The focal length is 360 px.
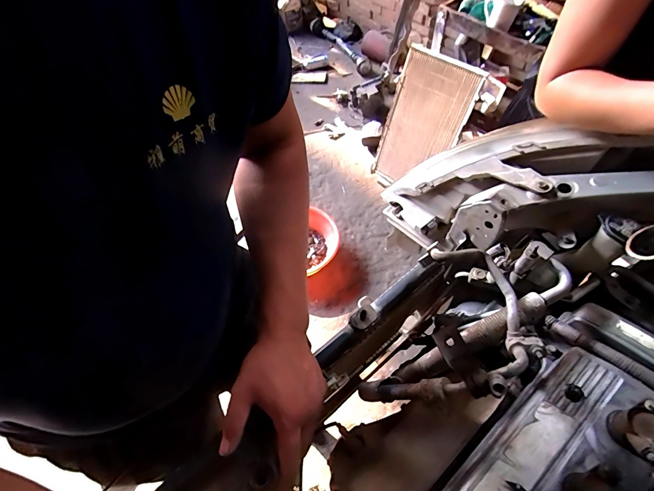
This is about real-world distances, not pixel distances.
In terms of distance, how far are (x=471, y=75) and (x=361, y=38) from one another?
1415 mm

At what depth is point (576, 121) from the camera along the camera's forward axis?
1.744 feet

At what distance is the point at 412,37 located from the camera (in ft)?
7.155

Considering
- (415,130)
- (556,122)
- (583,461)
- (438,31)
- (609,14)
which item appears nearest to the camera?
(583,461)

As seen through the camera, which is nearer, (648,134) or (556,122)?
(648,134)

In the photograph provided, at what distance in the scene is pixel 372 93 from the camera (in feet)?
6.851

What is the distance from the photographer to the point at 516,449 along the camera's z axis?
1.273ft

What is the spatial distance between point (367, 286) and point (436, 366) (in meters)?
1.082

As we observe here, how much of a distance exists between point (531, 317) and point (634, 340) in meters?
0.115

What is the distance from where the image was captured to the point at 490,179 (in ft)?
1.889

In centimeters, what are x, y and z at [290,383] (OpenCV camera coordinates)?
(-4.0, 15.3, 39.8)

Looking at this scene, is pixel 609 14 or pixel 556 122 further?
pixel 556 122

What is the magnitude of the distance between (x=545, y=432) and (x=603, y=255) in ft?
0.876

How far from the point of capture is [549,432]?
391 mm

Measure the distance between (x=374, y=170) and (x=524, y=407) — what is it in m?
1.568

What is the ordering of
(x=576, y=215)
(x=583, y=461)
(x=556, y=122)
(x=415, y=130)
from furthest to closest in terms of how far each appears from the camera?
(x=415, y=130)
(x=556, y=122)
(x=576, y=215)
(x=583, y=461)

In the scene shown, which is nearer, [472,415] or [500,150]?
[472,415]

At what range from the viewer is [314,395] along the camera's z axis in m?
0.410

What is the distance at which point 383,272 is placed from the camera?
1627 mm

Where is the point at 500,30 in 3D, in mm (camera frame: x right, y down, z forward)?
(565, -701, 1172)

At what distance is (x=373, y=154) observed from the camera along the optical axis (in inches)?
75.93

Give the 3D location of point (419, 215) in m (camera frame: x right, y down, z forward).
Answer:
(0.173, -0.057, 0.677)

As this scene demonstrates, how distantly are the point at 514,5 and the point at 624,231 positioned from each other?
3.422 feet
